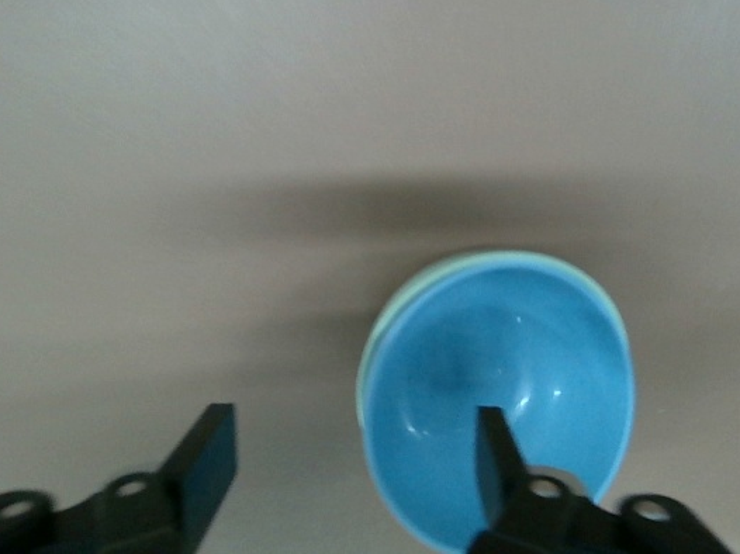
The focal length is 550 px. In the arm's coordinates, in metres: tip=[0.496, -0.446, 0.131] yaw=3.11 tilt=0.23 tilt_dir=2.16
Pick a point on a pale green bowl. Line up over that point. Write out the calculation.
Pale green bowl: pixel (369, 350)
Going straight down, the gripper lands at: (336, 269)
Offset right in the picture ≈ 0.013 m
Offset up in the picture ≈ -0.024 m
Picture right, in the arm's axes = (cos(yaw), sin(yaw)) = (cos(3.11), sin(3.11)) = (-1.000, 0.032)
Picture up, in the arm's axes = (-sin(yaw), cos(yaw)) = (-0.032, -1.000)
Move = offset right · picture right + offset up · picture up = 0.013 · (-1.000, 0.032) + (-0.024) · (-0.032, -1.000) = (-0.012, 0.024) m
Goal = tip + move = (0.496, -0.446) + (-0.012, 0.024) = (0.484, -0.422) m
Length of the move = √((-0.012)² + 0.024²) = 0.027 m
Lined up before the move (within 0.02 m)? 0.027 ≥ 0.02, so no
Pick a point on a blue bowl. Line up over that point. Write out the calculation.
Blue bowl: pixel (498, 371)
Going straight down, the gripper lands at: (336, 269)
Offset right in the picture ≈ 0.084 m
Offset up in the picture ≈ -0.052 m
Picture right, in the arm's axes = (cos(yaw), sin(yaw)) = (cos(3.11), sin(3.11)) = (-1.000, 0.032)
Picture up, in the arm's axes = (-sin(yaw), cos(yaw)) = (-0.032, -1.000)
Move = offset right · picture right + offset up · picture up = 0.084 · (-1.000, 0.032) + (-0.052) · (-0.032, -1.000) = (-0.082, 0.055) m
Goal = tip + move = (0.496, -0.446) + (-0.082, 0.055) = (0.414, -0.391) m
Length of the move = √((-0.082)² + 0.055²) = 0.099 m
Lined up before the move (within 0.02 m)? 0.099 ≥ 0.02, so no
